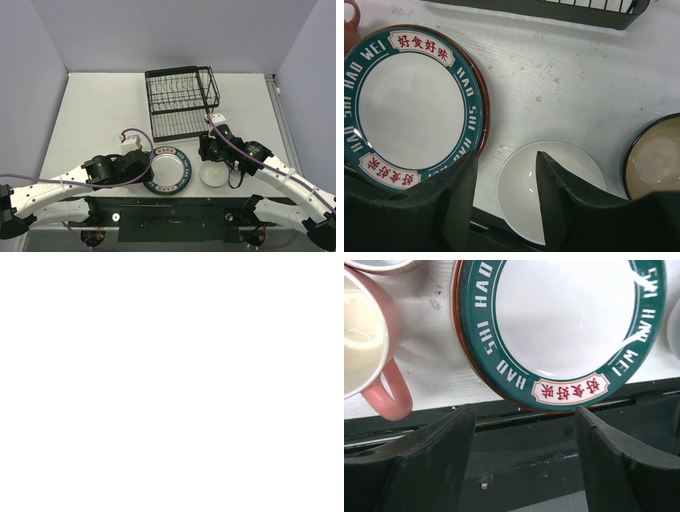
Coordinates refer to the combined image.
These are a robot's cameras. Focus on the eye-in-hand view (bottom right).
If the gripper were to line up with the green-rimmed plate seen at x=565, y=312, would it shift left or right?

Confirmed: right.

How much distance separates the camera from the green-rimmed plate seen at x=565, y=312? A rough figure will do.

That's 24 centimeters.

